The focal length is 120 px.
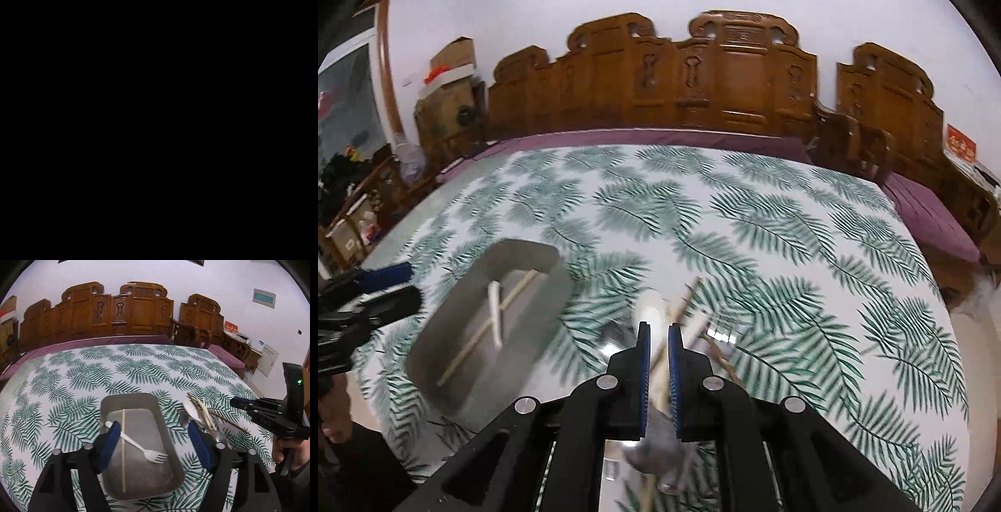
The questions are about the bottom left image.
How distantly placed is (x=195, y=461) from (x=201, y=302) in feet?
5.468

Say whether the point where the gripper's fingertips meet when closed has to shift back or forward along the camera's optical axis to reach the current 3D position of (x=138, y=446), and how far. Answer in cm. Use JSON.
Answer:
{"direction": "forward", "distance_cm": 9.2}

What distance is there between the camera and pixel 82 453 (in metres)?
0.064

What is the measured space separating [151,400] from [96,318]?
1229mm

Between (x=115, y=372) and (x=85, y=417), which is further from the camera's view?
(x=115, y=372)

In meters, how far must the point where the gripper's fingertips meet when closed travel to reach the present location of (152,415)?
0.161

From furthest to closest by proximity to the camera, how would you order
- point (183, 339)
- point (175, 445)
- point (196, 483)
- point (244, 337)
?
1. point (244, 337)
2. point (183, 339)
3. point (175, 445)
4. point (196, 483)

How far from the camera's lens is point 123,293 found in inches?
36.15

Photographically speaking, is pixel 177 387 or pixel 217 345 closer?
pixel 177 387

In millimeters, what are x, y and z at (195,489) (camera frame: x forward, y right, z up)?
(162, 78, -189)

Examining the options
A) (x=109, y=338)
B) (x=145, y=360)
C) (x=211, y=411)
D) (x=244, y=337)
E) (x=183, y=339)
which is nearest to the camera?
(x=211, y=411)

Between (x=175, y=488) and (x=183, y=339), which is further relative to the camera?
(x=183, y=339)

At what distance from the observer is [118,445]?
0.718 feet

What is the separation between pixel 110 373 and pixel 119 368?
0.161ft

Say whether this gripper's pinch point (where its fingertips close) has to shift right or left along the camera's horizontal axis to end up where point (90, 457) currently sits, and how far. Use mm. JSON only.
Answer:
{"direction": "left", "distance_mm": 43}

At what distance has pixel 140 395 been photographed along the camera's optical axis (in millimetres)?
273

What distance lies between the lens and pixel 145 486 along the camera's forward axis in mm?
164

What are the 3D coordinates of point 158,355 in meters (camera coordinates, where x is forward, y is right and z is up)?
(0.565, 0.020, 0.177)

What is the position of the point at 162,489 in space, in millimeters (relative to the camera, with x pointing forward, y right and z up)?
(163, 13, -176)

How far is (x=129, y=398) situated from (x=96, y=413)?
0.098 meters

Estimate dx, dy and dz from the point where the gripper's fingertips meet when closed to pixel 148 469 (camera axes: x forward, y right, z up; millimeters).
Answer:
(61, -12, -112)

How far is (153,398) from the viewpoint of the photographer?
267 millimetres

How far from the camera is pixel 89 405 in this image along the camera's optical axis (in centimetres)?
28.5

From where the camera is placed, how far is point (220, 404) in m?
0.356

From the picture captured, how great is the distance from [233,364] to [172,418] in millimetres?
1076

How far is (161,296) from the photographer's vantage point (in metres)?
1.027

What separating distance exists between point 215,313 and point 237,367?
85.5 centimetres
